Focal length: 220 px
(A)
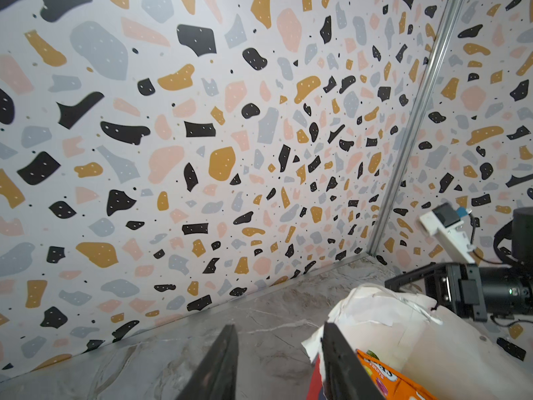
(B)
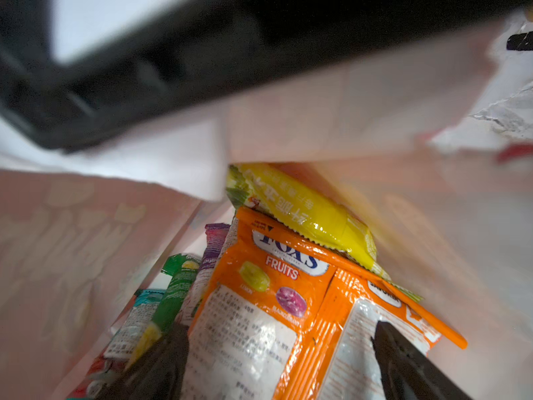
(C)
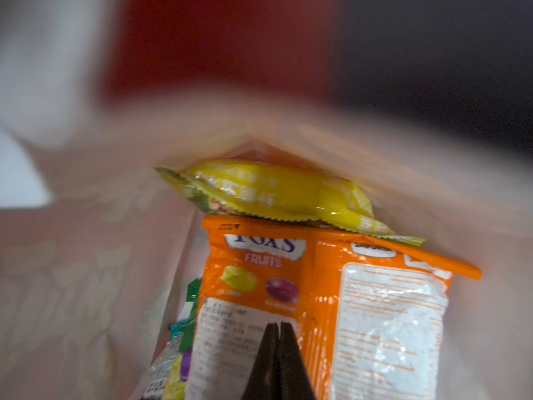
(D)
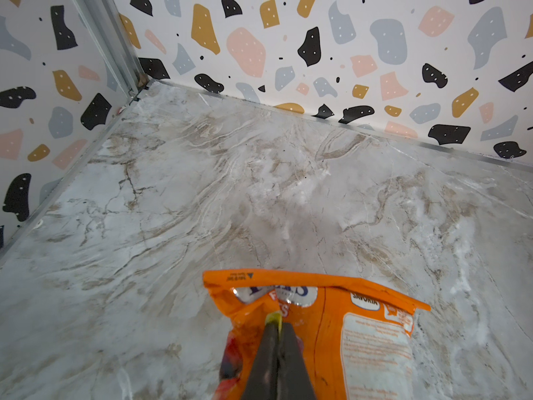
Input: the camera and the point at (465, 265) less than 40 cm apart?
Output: yes
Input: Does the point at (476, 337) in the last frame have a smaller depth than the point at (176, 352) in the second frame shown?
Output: no
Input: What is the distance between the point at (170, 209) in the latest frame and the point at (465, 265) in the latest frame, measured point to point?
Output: 34.4 cm
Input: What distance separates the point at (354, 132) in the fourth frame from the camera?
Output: 34.2 cm
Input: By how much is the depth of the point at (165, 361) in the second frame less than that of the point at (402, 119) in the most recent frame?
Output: 27.2 cm
